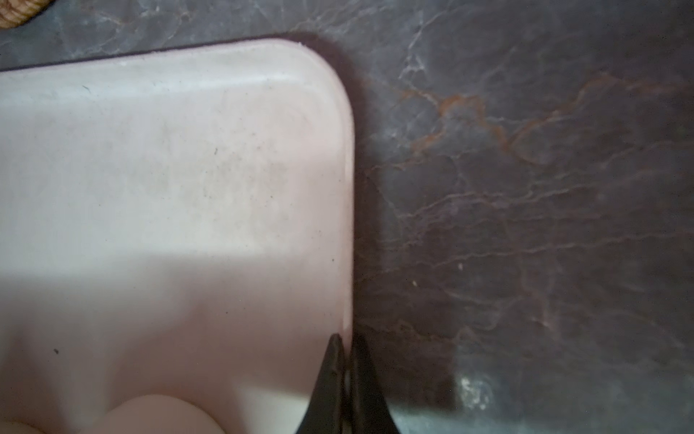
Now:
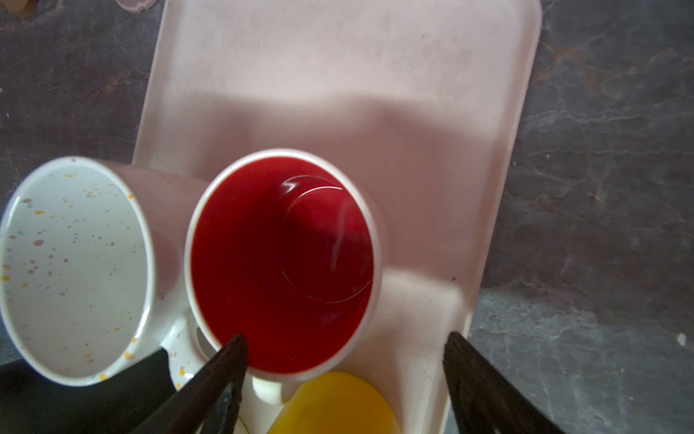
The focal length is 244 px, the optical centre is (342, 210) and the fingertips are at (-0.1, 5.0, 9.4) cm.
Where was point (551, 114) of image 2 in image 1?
[451, 200]
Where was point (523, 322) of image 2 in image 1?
out of view
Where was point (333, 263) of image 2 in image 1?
out of view
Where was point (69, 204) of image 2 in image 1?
out of view
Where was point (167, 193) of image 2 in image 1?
out of view
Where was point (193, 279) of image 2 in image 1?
out of view
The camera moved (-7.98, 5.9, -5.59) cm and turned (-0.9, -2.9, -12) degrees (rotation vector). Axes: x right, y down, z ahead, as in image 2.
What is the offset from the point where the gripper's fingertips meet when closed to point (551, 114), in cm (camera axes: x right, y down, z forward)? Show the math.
Same point in image 1: (451, 200)
Lens distortion: small
Corrected for the turn = (451, 200) rotated by (0.9, 2.9, 12) degrees = (466, 221)
Shift in y = 221 − 114 = 107 px
Pixels from centre = 221 − 210 = 11 px
Depth = (focal length × move down − pixels from centre × move ahead) ÷ shift = (244 × 5.9 − 11 × (-5.59)) ÷ 107 = (1439.6 − (-61.49)) ÷ 107 = 1501.09 ÷ 107 = 14.0 cm
Right of the camera ≈ 12.0 cm
Down from the camera ≈ -5.2 cm
From the fingertips = (right, down, depth) − fingertips = (12.0, -5.2, 14.0) − (-0.1, 5.0, 9.4) = (12.1, -10.2, 4.6) cm
Would the fingertips close on that exact spot? no
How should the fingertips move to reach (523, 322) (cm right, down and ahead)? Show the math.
Same point in image 1: out of view, so can't triangulate
Depth by eye ≈ 14.8 cm
Right of the camera ≈ 11.0 cm
Down from the camera ≈ 6.3 cm
From the fingertips = (right, down, depth) − fingertips = (11.0, 6.3, 14.8) − (-0.1, 5.0, 9.4) = (11.1, 1.3, 5.4) cm
Would the fingertips close on that exact spot? no
